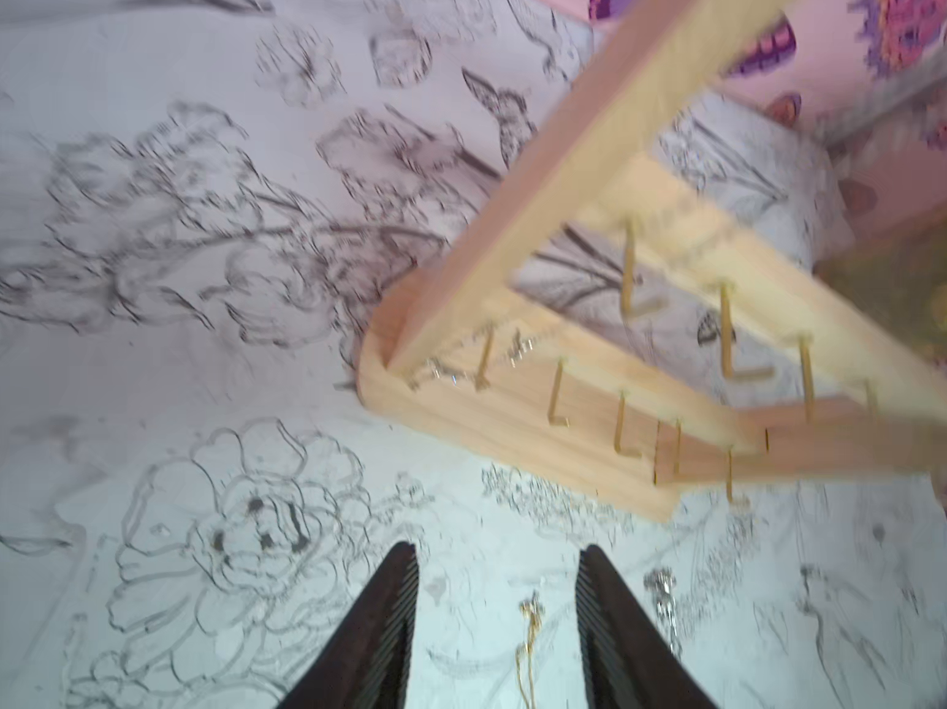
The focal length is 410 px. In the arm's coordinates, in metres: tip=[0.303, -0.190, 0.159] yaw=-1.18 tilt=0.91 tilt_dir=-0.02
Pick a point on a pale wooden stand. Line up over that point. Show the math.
Pale wooden stand: at (562, 406)
Where the gripper would land: (371, 523)
Offset right in the image ≈ 0.120 m
Offset up in the image ≈ 0.066 m
Image right, in the arm's axes = (cos(yaw), sin(yaw)) = (cos(-1.18), sin(-1.18)) = (0.381, -0.925)
Image up, in the arm's axes = (-sin(yaw), cos(yaw)) = (0.925, 0.381)
Move = offset right · image right + offset up · image up = 0.120 · (0.381, -0.925) + 0.066 · (0.925, 0.381) = (0.107, -0.086) m
Target = tip + move = (0.303, -0.190) + (0.107, -0.086) = (0.410, -0.276) m
Distance to move = √(0.107² + (-0.086)²) = 0.137 m
Lined up to begin with (within 0.02 m)? 0.137 ≥ 0.02, so no
